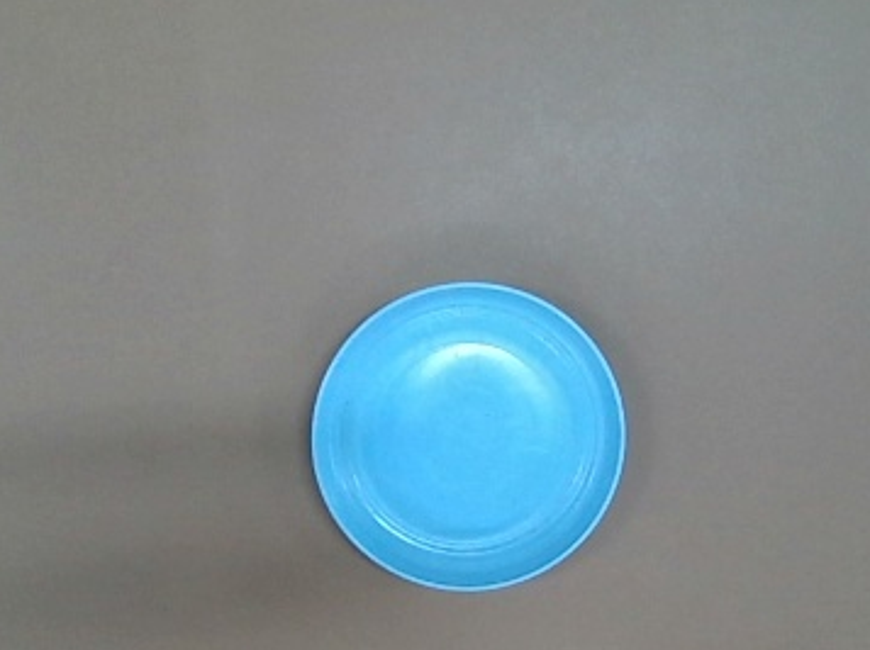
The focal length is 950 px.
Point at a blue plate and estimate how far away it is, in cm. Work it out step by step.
Pixel: (469, 407)
Edges: (313, 436), (625, 436)
Apparent span = 625 − 313 = 312 px
Actual span ≈ 19.7 cm
Depth = focal length × actual span ÷ apparent span = 950 × 19.7 ÷ 312 = 60.0 cm
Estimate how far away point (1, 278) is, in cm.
60.1
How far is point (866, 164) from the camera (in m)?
0.578
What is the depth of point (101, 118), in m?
0.580
